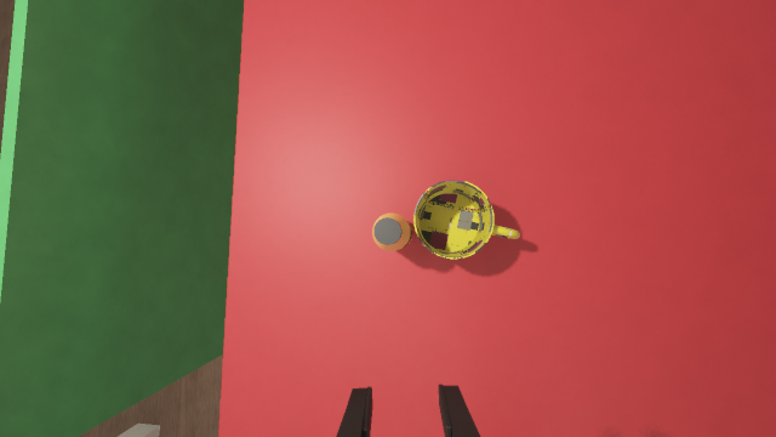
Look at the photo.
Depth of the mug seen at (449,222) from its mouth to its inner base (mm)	90
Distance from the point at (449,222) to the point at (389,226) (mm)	152
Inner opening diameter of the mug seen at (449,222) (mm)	91
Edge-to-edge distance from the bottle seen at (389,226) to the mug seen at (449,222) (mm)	6
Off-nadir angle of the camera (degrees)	7
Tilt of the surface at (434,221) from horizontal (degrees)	0
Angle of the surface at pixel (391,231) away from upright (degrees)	90
